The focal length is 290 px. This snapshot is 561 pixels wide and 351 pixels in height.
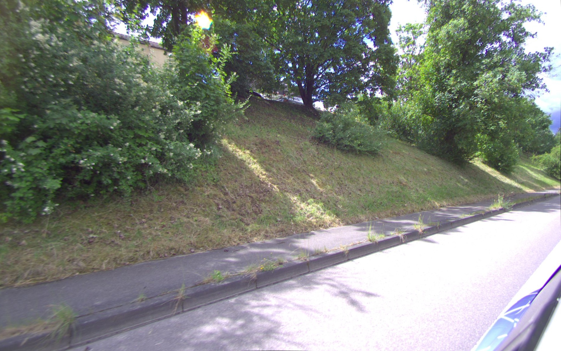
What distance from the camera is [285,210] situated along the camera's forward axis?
702cm

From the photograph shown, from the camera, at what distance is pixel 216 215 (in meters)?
6.05

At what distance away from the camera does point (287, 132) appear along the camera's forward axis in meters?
13.2

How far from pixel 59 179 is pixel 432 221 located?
8405mm

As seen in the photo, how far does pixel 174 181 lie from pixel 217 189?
100cm

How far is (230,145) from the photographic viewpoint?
8.90 meters

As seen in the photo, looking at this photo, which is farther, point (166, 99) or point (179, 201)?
point (166, 99)

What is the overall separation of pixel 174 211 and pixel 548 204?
17515 millimetres

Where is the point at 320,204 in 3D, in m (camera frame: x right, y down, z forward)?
(1.23, 0.87, 8.08)

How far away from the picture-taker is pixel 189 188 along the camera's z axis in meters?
6.37

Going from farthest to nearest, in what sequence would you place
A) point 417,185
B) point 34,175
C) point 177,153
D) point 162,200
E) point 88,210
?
point 417,185, point 177,153, point 162,200, point 88,210, point 34,175

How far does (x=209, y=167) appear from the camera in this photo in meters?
7.25

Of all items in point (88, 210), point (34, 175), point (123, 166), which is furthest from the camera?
point (123, 166)

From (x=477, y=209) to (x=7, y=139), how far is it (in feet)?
42.6

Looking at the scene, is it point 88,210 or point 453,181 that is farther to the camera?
point 453,181

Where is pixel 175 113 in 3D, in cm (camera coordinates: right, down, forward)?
(-228, -127, 652)

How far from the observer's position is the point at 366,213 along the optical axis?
8492mm

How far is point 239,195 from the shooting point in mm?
7006

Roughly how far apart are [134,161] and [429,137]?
2106cm

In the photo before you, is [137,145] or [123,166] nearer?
[123,166]

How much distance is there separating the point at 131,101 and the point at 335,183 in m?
6.44

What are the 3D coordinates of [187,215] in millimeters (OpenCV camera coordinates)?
(-1740, 815, 5637)

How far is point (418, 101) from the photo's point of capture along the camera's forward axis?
23265 mm
